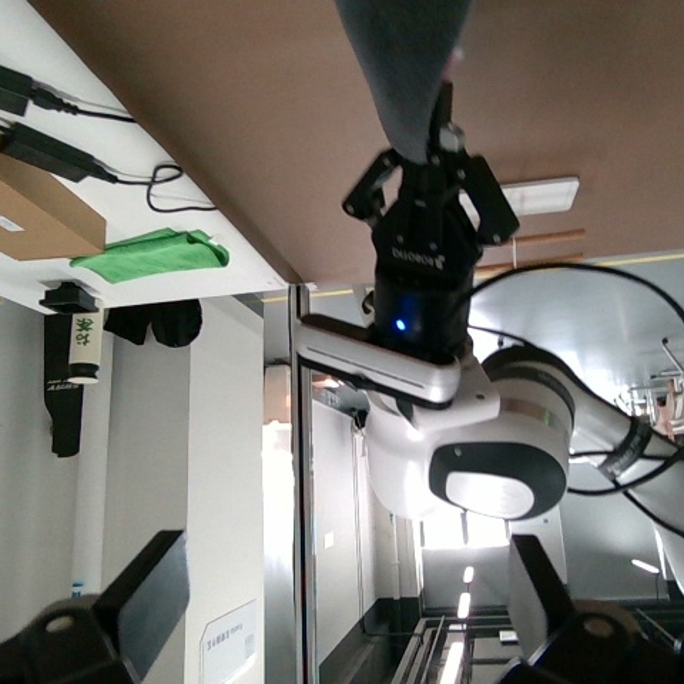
Sideways adjustment for the towel at (405, 64)?
Approximately 2.1 cm right.
Based on the wrist camera, what up or down move of the end effector aligns it with the towel at (405, 64)?
19.8 cm up in the wrist view.
Along the gripper's pointing direction, how far is the fingertip plane from the towel at (405, 64)?
16.6 cm or so.
